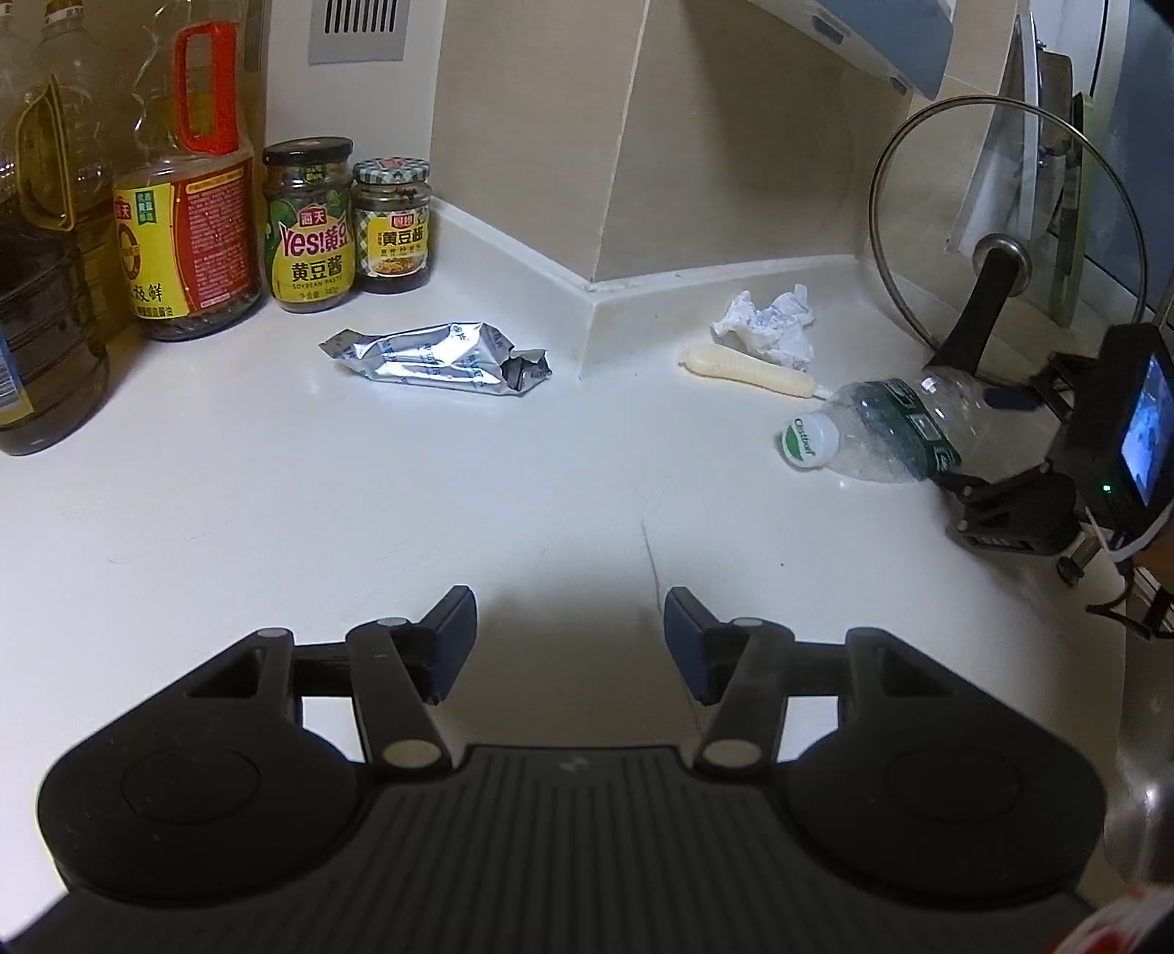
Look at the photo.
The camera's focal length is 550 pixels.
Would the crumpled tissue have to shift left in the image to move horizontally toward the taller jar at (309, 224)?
yes
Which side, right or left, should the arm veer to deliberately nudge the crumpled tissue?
right
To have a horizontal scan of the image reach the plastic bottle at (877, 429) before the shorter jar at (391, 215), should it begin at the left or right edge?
right
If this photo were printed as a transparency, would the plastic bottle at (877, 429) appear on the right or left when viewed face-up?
right
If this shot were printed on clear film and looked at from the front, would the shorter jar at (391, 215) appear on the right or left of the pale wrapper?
left
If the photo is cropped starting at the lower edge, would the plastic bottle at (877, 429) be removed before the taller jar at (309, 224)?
yes
